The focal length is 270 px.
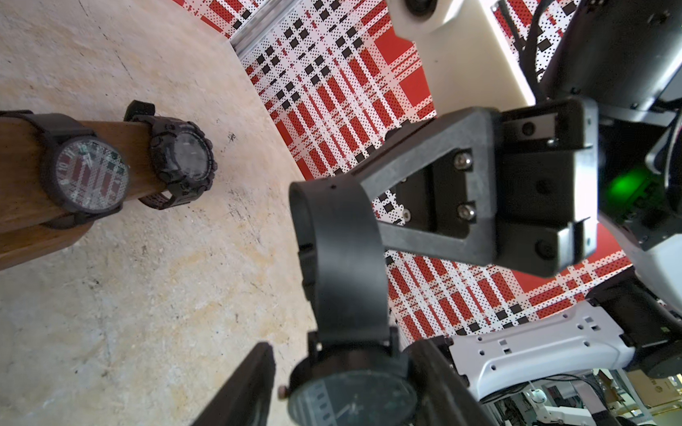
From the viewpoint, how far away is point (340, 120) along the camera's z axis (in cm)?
69.9

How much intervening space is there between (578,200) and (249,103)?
61.2 cm

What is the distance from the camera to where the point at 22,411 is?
6.00 inches

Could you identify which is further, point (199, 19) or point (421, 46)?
point (199, 19)

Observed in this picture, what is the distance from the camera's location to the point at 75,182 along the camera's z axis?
14.1 centimetres

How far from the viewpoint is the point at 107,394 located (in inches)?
7.25

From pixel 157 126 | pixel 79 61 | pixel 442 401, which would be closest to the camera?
pixel 442 401

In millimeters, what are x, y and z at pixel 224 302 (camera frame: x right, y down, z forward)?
(-124, 89, 296)

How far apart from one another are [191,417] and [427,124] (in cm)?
26.2

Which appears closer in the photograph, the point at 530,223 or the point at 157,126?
the point at 530,223

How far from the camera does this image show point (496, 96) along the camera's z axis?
0.127 metres

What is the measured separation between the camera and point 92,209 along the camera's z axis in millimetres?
148

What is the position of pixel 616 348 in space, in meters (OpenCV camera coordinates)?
(0.309, 0.142, 0.312)

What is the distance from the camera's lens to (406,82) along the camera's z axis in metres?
0.646

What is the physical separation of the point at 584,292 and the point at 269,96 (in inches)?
34.47

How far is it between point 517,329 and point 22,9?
2.065 ft

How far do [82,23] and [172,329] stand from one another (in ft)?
1.129

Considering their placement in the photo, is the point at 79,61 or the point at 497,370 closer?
the point at 79,61

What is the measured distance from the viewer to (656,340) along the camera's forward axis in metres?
0.299

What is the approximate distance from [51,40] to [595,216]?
450 millimetres

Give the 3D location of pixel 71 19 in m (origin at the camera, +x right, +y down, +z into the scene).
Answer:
(-0.300, -0.202, 0.294)

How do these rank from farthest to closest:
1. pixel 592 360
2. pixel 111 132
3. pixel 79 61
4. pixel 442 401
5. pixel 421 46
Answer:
1. pixel 592 360
2. pixel 79 61
3. pixel 111 132
4. pixel 421 46
5. pixel 442 401

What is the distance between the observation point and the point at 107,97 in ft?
0.946
